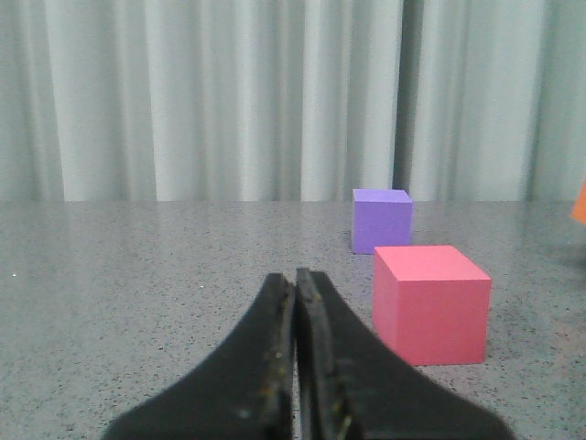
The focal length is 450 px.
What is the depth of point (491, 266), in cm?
45.9
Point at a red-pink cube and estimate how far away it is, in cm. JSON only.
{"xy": [430, 292], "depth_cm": 28.4}
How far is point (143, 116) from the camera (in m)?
0.710
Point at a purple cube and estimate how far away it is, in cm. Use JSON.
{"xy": [383, 211], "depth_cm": 47.8}
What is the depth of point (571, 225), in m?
0.590
